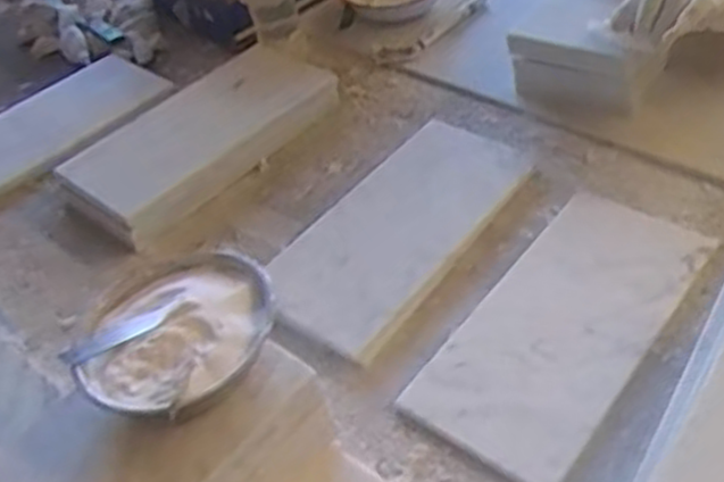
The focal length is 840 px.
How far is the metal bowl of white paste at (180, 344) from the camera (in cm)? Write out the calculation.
Opposite edges: (60, 356), (258, 356)
Actual size ~ 14.9 cm
Apparent size = 258 - 60 = 198 px
Depth = focal length * actual size / apparent size = 840 * 14.9 / 198 = 63.2 cm
